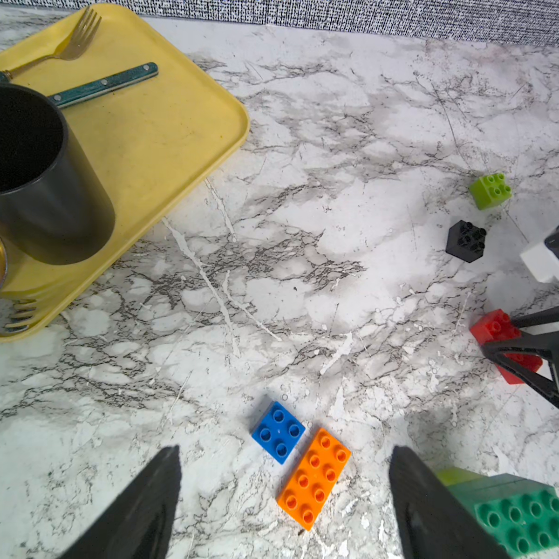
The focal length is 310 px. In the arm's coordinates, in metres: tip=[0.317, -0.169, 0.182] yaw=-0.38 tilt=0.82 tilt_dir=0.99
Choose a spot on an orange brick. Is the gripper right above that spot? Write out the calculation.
Orange brick: at (309, 487)
Going straight down, the gripper lands at: (237, 424)
Gap right in the image ≈ 0.057 m
Gap up in the image ≈ -0.043 m
Image right, in the arm's axes = (cos(yaw), sin(yaw)) = (cos(-0.38), sin(-0.38)) = (0.929, -0.371)
Image up, in the arm's axes = (-sin(yaw), cos(yaw)) = (0.371, 0.929)
Move = gap right * image right + gap up * image up = 0.057 * (0.929, -0.371) + (-0.043) * (0.371, 0.929) = (0.037, -0.061) m
New position = tip + move = (0.317, -0.169) + (0.037, -0.061) = (0.354, -0.230) m
Length of the move = sqrt(0.037^2 + (-0.061)^2) = 0.071 m
Lined up (within 0.02 m)? 0.071 >= 0.02, so no
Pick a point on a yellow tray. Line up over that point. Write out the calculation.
Yellow tray: at (157, 132)
Going straight down, the gripper lands at: (237, 424)
Gap right in the image ≈ -0.089 m
Gap up in the image ≈ 0.252 m
Image right, in the arm's axes = (cos(yaw), sin(yaw)) = (cos(-0.38), sin(-0.38)) = (0.929, -0.371)
Image up, in the arm's axes = (-sin(yaw), cos(yaw)) = (0.371, 0.929)
Move = gap right * image right + gap up * image up = -0.089 * (0.929, -0.371) + 0.252 * (0.371, 0.929) = (0.011, 0.267) m
New position = tip + move = (0.317, -0.169) + (0.011, 0.267) = (0.328, 0.098) m
Length of the move = sqrt(0.011^2 + 0.267^2) = 0.267 m
Lined up already (within 0.02 m)? 0.267 >= 0.02, so no
